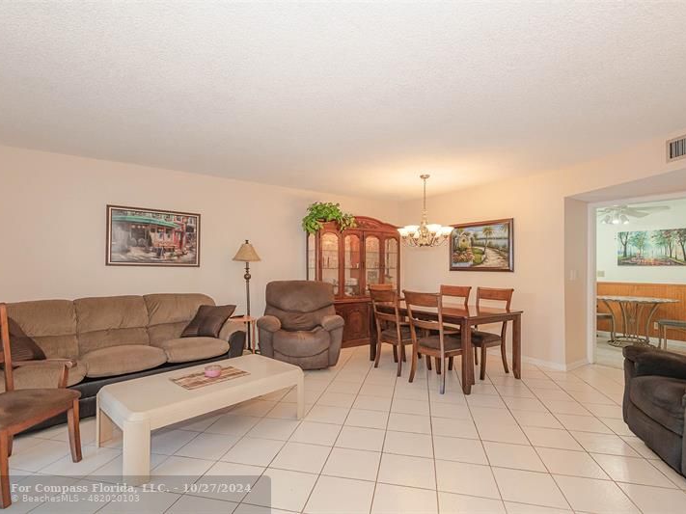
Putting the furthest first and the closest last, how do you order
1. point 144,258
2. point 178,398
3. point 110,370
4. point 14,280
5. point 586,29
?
point 144,258, point 14,280, point 110,370, point 178,398, point 586,29

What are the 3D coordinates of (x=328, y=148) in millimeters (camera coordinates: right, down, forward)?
(-137, -1034, 3368)

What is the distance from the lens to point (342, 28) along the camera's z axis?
1671 mm

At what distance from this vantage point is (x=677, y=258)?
5508 millimetres

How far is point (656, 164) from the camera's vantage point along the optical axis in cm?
310

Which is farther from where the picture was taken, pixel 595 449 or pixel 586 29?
pixel 595 449

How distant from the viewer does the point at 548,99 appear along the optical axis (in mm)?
2360

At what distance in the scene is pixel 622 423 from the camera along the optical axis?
2.68 m

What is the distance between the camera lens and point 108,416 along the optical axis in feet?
7.39

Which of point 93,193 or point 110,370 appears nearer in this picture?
point 110,370

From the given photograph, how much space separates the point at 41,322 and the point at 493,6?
12.9 ft

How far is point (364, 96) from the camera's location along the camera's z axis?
2.33 meters

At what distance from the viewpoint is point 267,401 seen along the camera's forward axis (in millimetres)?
3120

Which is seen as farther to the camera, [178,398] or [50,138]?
[50,138]

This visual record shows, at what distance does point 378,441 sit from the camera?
243 cm

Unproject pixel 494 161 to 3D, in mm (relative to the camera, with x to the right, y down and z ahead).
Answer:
(1611, -1014, 3768)

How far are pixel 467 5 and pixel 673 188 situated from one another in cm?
349

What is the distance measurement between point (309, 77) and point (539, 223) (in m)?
3.48

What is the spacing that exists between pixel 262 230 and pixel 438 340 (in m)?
2.76

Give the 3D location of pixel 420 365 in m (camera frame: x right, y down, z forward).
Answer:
(0.95, 1.33, 4.36)

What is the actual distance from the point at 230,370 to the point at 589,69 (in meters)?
3.07

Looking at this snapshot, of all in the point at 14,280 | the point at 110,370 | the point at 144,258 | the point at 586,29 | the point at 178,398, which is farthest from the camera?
the point at 144,258

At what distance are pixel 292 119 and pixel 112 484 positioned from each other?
2.59m
